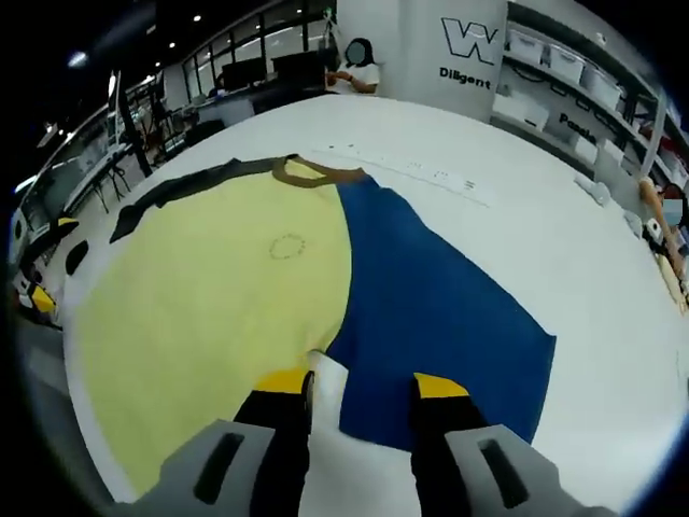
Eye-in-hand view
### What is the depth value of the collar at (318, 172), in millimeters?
273 millimeters

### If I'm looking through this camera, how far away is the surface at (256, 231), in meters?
0.212 meters

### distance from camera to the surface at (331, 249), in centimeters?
19.2 centimeters

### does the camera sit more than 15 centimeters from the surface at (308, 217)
yes

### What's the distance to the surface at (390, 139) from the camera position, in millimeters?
380 millimeters

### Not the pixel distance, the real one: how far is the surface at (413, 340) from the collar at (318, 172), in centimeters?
23.4 centimeters

